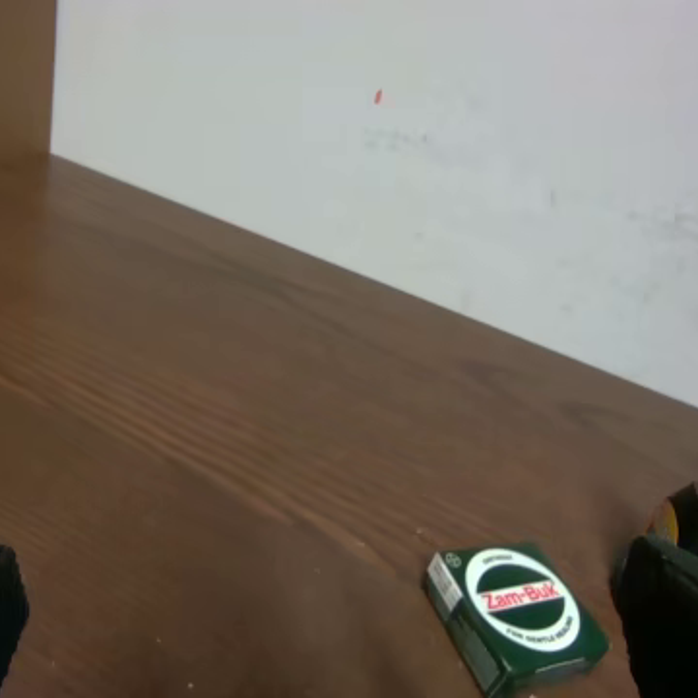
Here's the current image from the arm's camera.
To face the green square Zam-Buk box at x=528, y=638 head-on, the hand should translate 9.8 cm right and 16.5 cm down.
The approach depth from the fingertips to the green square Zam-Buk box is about 12.3 cm.
